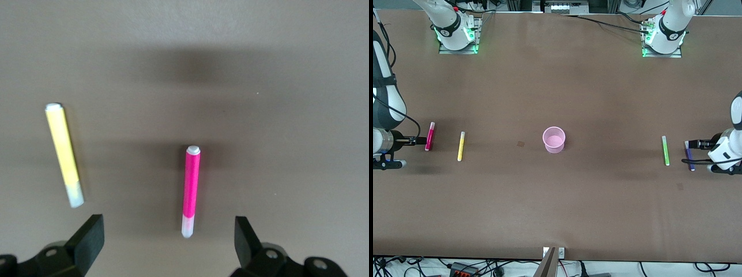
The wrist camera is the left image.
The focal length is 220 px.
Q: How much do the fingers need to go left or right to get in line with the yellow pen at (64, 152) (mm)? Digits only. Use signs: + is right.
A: -129
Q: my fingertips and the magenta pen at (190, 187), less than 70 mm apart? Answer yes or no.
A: no
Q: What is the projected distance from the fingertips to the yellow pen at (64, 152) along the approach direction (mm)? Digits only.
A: 98
